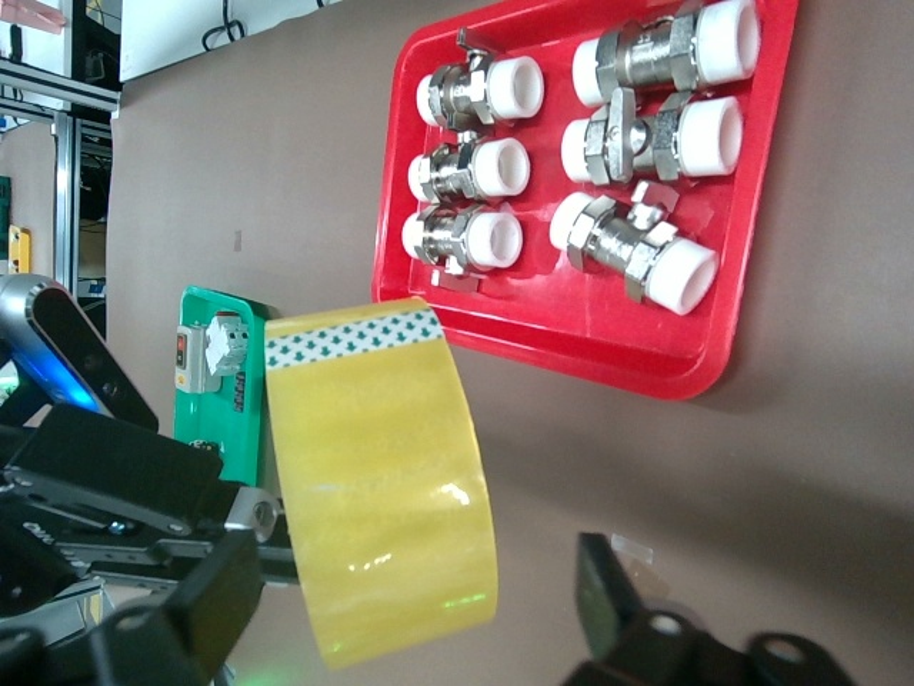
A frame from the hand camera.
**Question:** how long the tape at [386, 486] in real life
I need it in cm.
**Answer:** 9.6 cm

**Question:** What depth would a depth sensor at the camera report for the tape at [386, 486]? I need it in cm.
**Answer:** 14.3 cm

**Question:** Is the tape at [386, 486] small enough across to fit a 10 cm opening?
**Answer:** Yes

